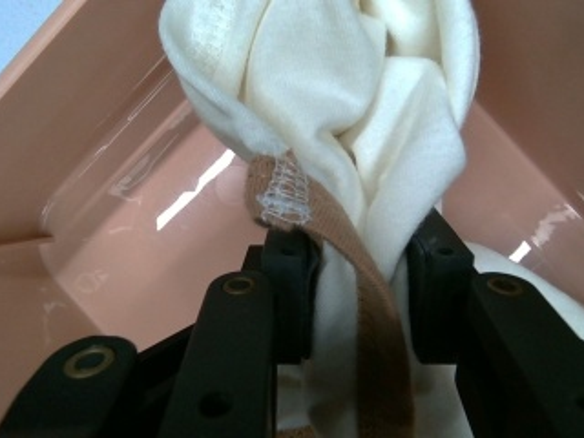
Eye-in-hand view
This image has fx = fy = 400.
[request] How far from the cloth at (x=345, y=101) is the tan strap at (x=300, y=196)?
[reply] Roughly 2.7 centimeters in a straight line.
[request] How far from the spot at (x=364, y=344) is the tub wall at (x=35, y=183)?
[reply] Roughly 13.5 centimeters in a straight line.
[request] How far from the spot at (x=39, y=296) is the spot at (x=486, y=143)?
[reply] Roughly 18.5 centimeters in a straight line.
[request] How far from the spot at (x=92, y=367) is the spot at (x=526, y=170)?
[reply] Roughly 14.8 centimeters in a straight line.
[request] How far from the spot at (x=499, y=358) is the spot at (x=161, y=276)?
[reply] Roughly 14.0 centimeters in a straight line.
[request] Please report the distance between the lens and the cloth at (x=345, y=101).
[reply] About 9.4 centimeters from the camera.
